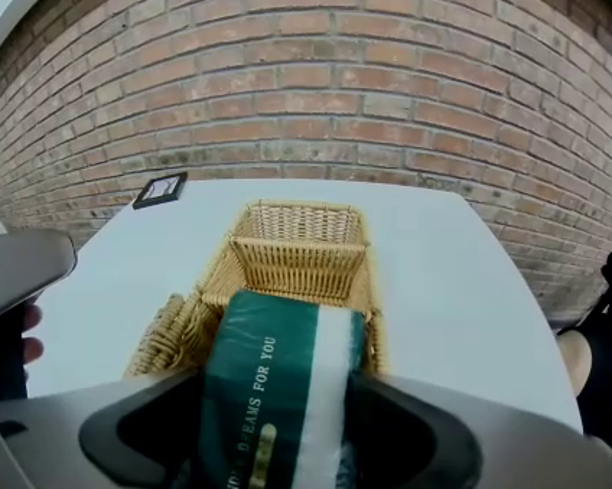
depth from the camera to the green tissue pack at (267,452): 7 centimetres
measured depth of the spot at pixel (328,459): 7 centimetres
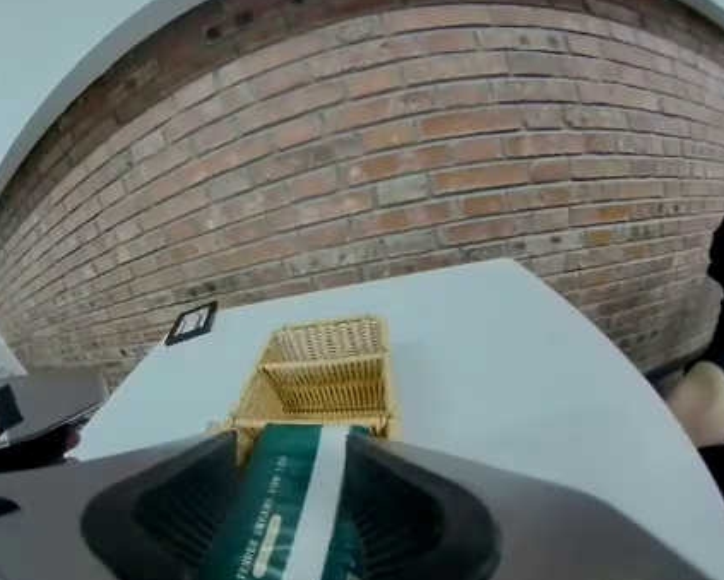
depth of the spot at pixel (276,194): 54 centimetres
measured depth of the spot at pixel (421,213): 58 centimetres
